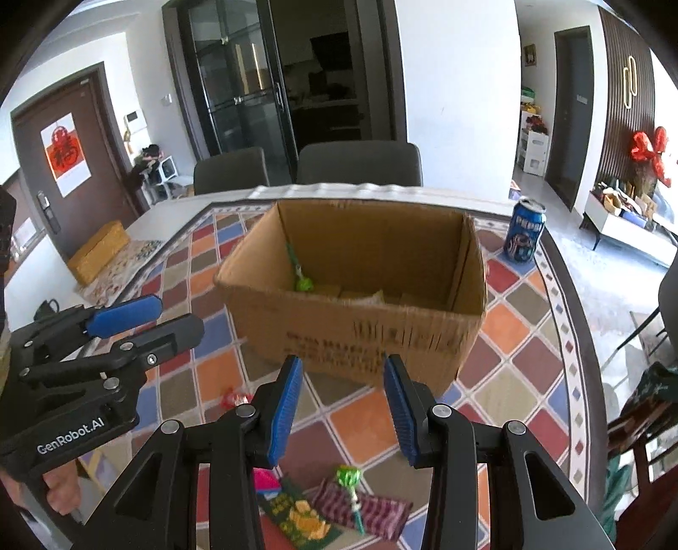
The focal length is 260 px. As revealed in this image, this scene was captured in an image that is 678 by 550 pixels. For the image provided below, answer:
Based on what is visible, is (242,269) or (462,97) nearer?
(242,269)

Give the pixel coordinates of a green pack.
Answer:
(301, 518)

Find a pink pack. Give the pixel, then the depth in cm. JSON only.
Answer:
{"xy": [265, 482], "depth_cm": 19.8}

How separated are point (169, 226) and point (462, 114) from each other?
1.37 meters

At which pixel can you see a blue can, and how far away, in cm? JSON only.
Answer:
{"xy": [524, 230], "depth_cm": 34.9}

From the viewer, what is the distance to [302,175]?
739mm

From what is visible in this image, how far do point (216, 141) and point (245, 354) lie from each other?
193.5 centimetres

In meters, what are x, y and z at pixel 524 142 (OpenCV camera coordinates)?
(2.323, -1.907, 2.316)

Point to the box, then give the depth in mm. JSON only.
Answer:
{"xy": [360, 304], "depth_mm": 178}

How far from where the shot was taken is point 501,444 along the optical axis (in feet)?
0.20

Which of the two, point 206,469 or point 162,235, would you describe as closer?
point 206,469

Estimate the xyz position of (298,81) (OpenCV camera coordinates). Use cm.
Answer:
(-59.0, -284.3, 265.8)

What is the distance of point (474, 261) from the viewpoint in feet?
0.69

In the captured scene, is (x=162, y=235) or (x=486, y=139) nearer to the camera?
(x=162, y=235)

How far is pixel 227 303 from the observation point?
23.7cm

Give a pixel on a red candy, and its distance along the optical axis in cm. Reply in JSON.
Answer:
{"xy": [235, 398], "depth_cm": 27.7}

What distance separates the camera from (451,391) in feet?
0.88

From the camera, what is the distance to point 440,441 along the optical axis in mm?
67

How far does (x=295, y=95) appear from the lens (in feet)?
9.25

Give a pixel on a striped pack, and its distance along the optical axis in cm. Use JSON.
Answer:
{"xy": [369, 508], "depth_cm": 18.5}

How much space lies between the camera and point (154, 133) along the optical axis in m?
1.48

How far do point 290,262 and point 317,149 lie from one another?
50.7 centimetres

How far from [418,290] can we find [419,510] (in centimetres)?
27.4
